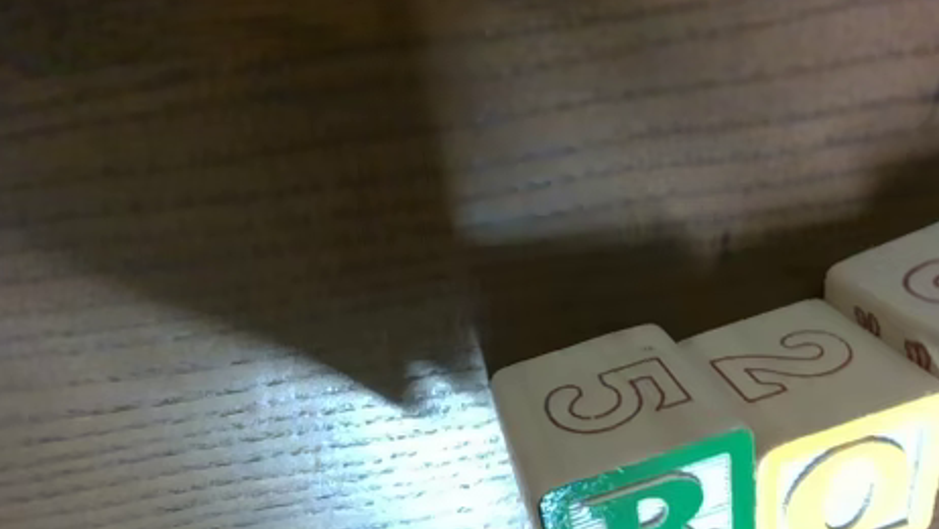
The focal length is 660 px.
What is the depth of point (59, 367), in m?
0.09
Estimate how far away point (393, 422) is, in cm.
11.0
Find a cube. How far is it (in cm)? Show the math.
Position in the image: (631, 446)
Edge pixels: (528, 504), (748, 431)
Span in pixels = sqrt((748 - 528)^2 + (504 - 431)^2) = 232 px
True span ≈ 2.9 cm
Distance = focal length * true span / span in pixels = 660 * 2.9 / 232 = 8.2 cm
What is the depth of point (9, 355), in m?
0.09
